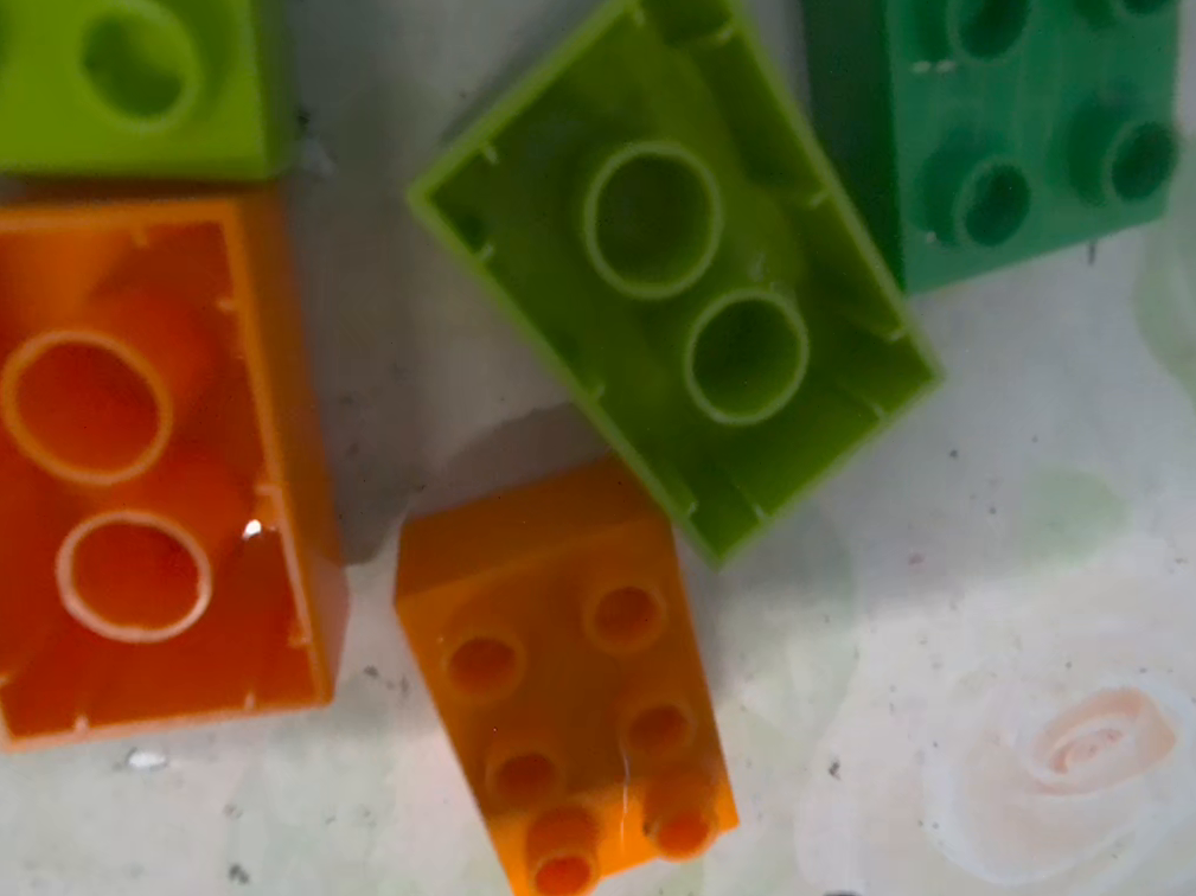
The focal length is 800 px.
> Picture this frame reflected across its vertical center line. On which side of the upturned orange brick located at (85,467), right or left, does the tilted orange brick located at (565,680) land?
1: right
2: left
2
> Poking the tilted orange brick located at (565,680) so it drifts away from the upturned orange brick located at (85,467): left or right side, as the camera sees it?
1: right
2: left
2
